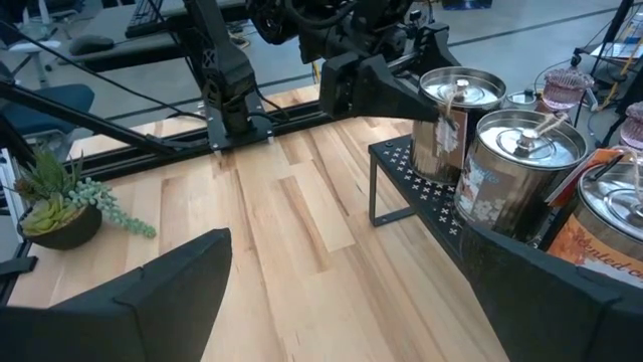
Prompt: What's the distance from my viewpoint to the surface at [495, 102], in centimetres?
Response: 27.3

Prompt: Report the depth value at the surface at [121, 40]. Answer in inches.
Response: 40.3

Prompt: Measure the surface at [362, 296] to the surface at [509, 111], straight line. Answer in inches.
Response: 10.3

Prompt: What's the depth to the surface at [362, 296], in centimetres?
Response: 40.2

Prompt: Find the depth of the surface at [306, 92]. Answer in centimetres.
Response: 80.8

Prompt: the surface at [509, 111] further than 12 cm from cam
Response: yes

